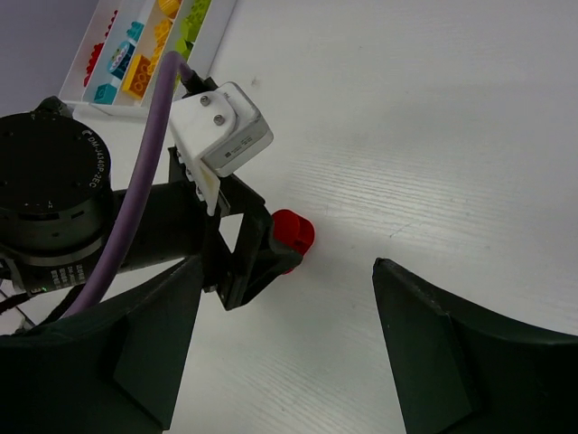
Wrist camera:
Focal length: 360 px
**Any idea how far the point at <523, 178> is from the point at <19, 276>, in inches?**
Around 13.3 in.

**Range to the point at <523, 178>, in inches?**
That's 10.5 in.

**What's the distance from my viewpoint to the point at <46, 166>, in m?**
0.153 m or so.

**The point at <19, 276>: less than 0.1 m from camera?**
no

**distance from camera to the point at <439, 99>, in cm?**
It's about 31.8 cm away.

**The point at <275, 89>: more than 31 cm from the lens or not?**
yes

